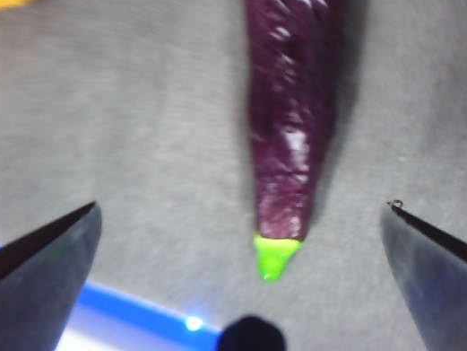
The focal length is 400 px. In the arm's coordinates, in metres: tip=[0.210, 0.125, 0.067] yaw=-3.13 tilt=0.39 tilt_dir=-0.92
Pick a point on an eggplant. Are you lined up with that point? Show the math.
Eggplant: at (291, 91)
Going straight down, the gripper lands at: (262, 194)
Offset right in the image ≈ 0.011 m
Offset up in the image ≈ 0.041 m
Image right, in the arm's axes = (cos(yaw), sin(yaw)) = (cos(-3.13), sin(-3.13)) = (-1.000, -0.012)
Image up, in the arm's axes = (-sin(yaw), cos(yaw)) = (0.012, -1.000)
Move = offset right * image right + offset up * image up = 0.011 * (-1.000, -0.012) + 0.041 * (0.012, -1.000) = (-0.011, -0.041) m
Goal = tip + move = (0.210, 0.125) + (-0.011, -0.041) = (0.199, 0.084) m
Length of the move = sqrt((-0.011)^2 + (-0.041)^2) = 0.042 m
Lined up (within 0.02 m)? 0.042 >= 0.02, so no
